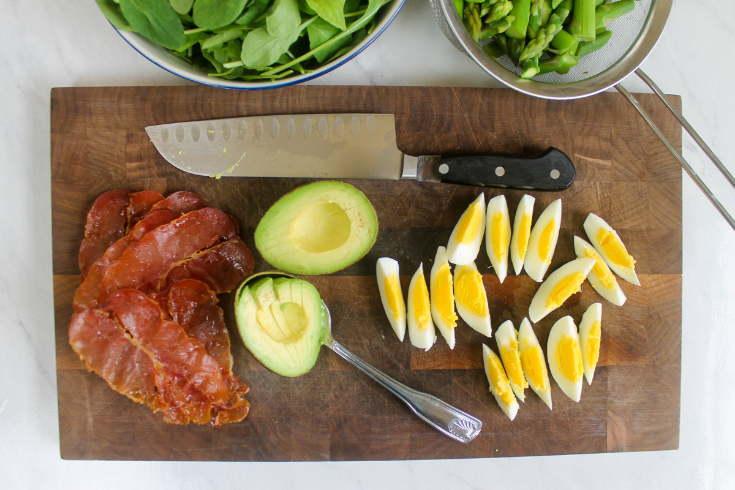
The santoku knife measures 1.6 in across.
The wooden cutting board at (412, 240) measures 10.0 in across.
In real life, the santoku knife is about 11.4 in long.
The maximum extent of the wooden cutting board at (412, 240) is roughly 17.1 in.
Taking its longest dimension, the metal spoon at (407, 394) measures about 7.3 in.
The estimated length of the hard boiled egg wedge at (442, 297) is 2.7 in.
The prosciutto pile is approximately 4.8 in in width.
